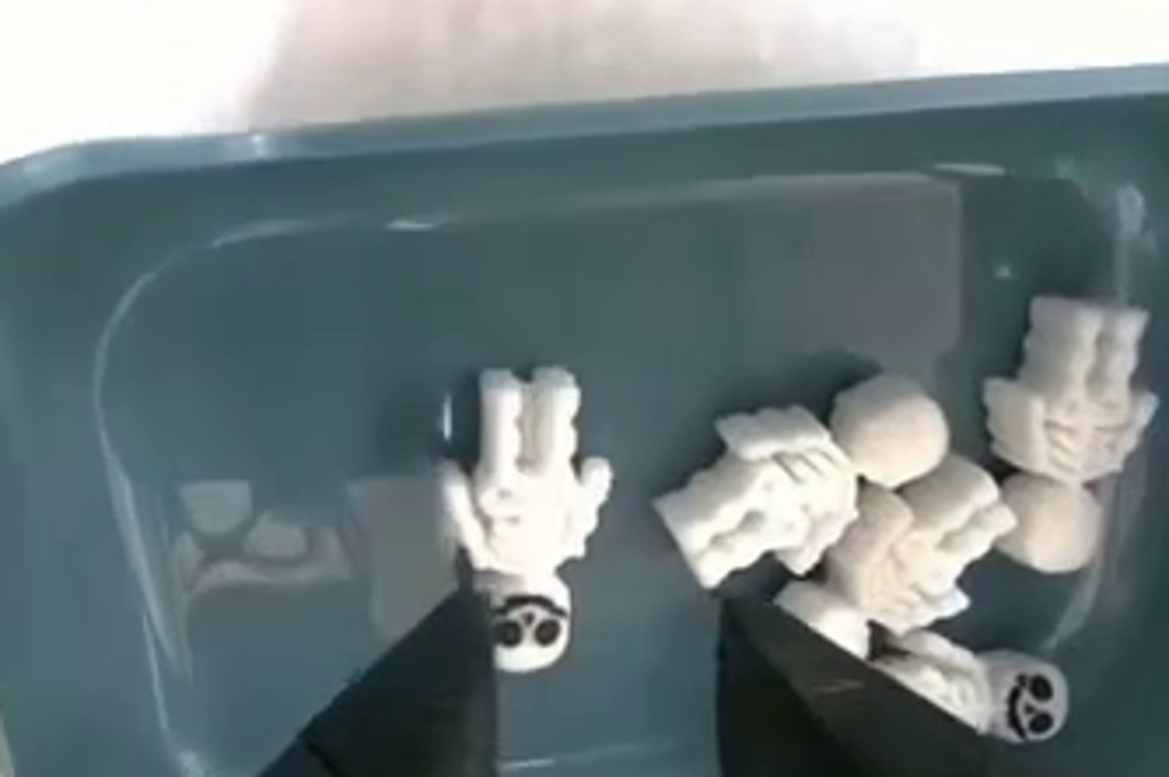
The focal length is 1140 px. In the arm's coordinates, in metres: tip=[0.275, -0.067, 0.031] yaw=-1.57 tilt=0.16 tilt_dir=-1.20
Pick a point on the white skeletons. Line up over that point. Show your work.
White skeletons: pixel (897, 526)
Going straight down, the gripper lands at: (578, 562)
Gap right in the image ~ 0.039 m
Gap up in the image ~ 0.003 m
Image right, in the arm's axes = (cos(yaw), sin(yaw)) = (cos(-1.57), sin(-1.57)) = (0.001, -1.000)
Image up, in the arm's axes = (-sin(yaw), cos(yaw)) = (1.000, 0.001)
Move = gap right * image right + gap up * image up = 0.039 * (0.001, -1.000) + 0.003 * (1.000, 0.001) = (0.003, -0.039) m
Target = tip + move = (0.275, -0.067) + (0.003, -0.039) = (0.278, -0.106) m
Distance to move = sqrt(0.003**2 + (-0.039)**2) = 0.039 m
Already lined up (within 0.02 m)? 0.039 >= 0.02, so no
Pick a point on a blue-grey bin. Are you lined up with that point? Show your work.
Blue-grey bin: pixel (635, 299)
Going straight down, the gripper lands at: (578, 562)
Gap right in the image ~ 0.008 m
Gap up in the image ~ 0.029 m
Image right, in the arm's axes = (cos(yaw), sin(yaw)) = (cos(-1.57), sin(-1.57)) = (0.001, -1.000)
Image up, in the arm's axes = (-sin(yaw), cos(yaw)) = (1.000, 0.001)
Move = gap right * image right + gap up * image up = 0.008 * (0.001, -1.000) + 0.029 * (1.000, 0.001) = (0.029, -0.008) m
Target = tip + move = (0.275, -0.067) + (0.029, -0.008) = (0.304, -0.075) m
Distance to move = sqrt(0.029**2 + (-0.008)**2) = 0.030 m
Lined up (within 0.02 m)? 0.030 >= 0.02, so no
